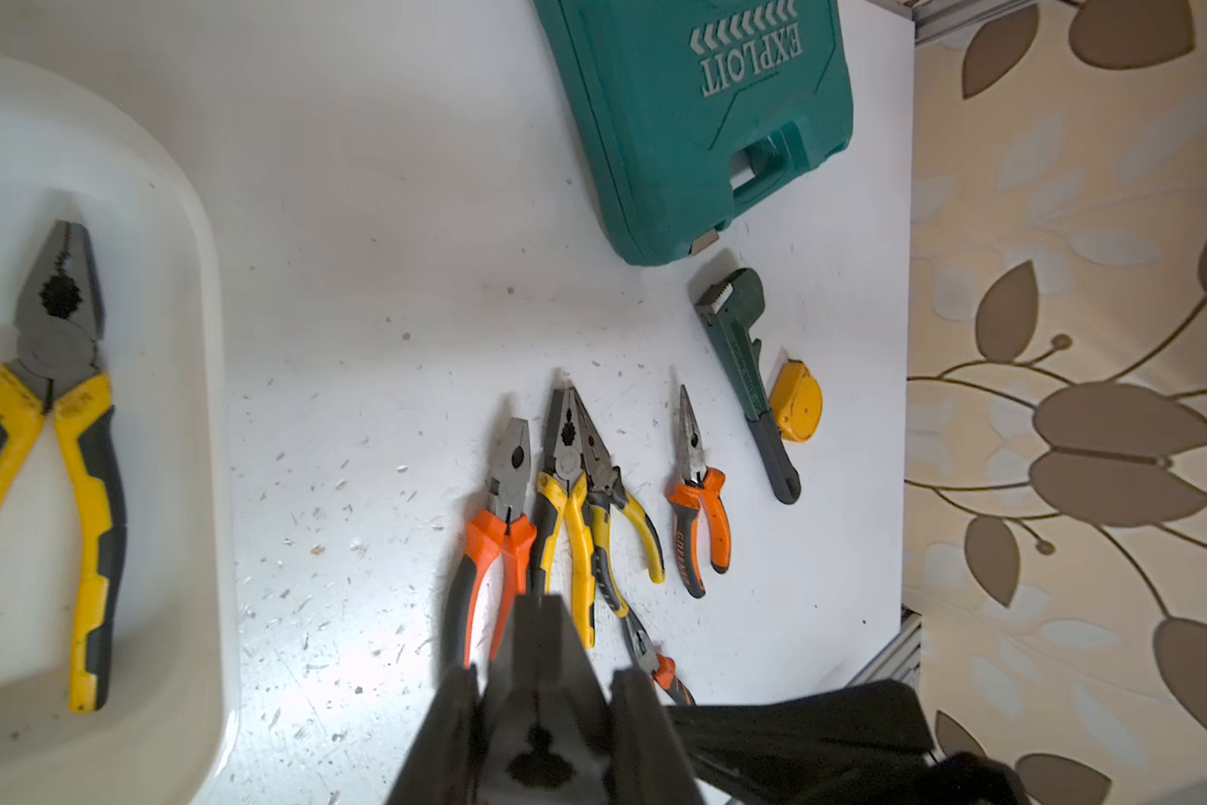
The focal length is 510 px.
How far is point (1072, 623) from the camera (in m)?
0.610
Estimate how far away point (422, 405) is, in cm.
28.6
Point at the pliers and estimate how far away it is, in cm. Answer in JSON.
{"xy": [499, 532], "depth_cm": 30.1}
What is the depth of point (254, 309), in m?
0.237
